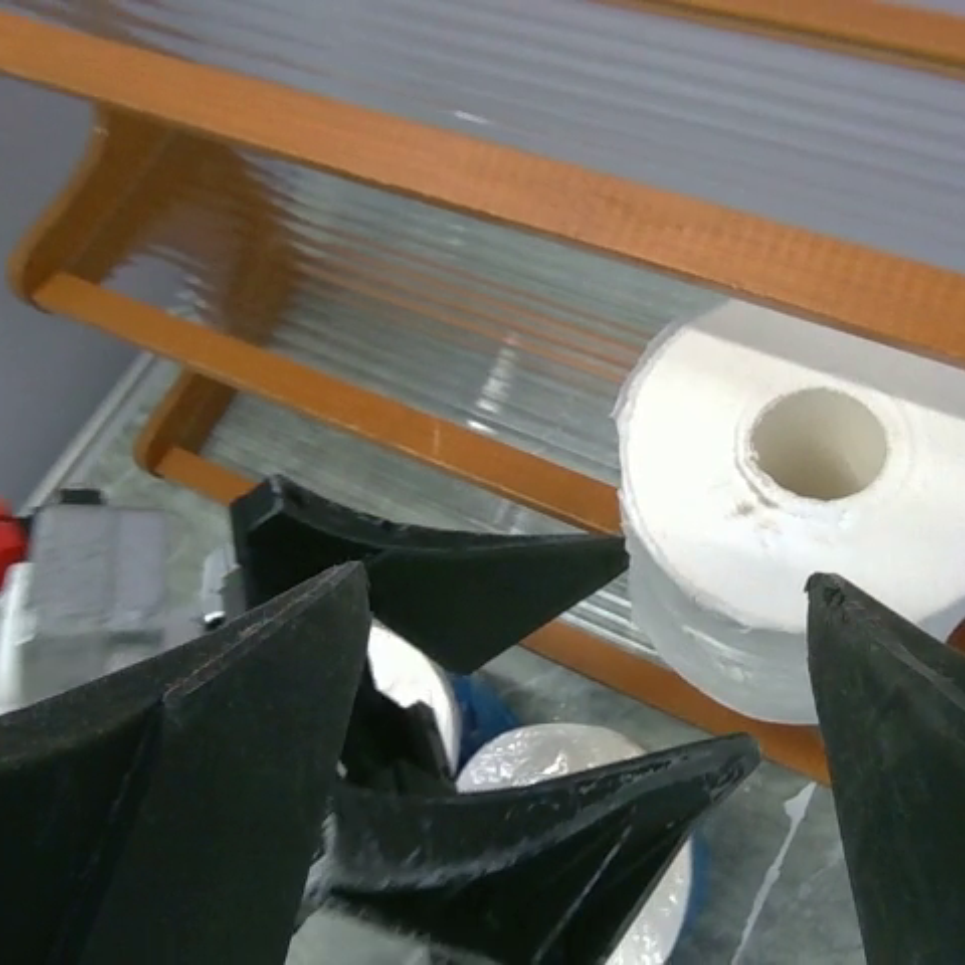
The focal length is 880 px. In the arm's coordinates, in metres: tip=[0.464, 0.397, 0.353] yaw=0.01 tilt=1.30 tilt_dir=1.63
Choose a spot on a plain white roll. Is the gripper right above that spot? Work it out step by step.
Plain white roll: pixel (543, 752)
Where the gripper would land: (724, 780)
Offset right in the image: about -0.068 m
Offset up in the image: about 0.002 m
Image right, in the arm's axes = (cos(yaw), sin(yaw)) = (cos(0.01), sin(0.01)) = (1.000, 0.010)
Image up, in the arm's axes = (-sin(yaw), cos(yaw)) = (-0.010, 1.000)
Move = offset right * image right + offset up * image up = -0.068 * (1.000, 0.010) + 0.002 * (-0.010, 1.000) = (-0.068, 0.001) m
New position = tip + move = (0.464, 0.397) + (-0.068, 0.001) = (0.396, 0.398) m
Distance to move = sqrt((-0.068)^2 + 0.001^2) = 0.068 m
Lined up (within 0.02 m)? 0.068 >= 0.02, so no
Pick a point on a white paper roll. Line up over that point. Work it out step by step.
White paper roll: pixel (833, 457)
Where the gripper would land: (724, 780)
Offset right in the image: about 0.052 m
Offset up in the image: about 0.063 m
Image right, in the arm's axes = (cos(yaw), sin(yaw)) = (cos(0.01), sin(0.01)) = (1.000, 0.010)
Image up, in the arm's axes = (-sin(yaw), cos(yaw)) = (-0.010, 1.000)
Move = offset right * image right + offset up * image up = 0.052 * (1.000, 0.010) + 0.063 * (-0.010, 1.000) = (0.051, 0.064) m
New position = tip + move = (0.464, 0.397) + (0.051, 0.064) = (0.515, 0.461) m
Distance to move = sqrt(0.051^2 + 0.064^2) = 0.082 m
Lined up already (within 0.02 m)? 0.082 >= 0.02, so no
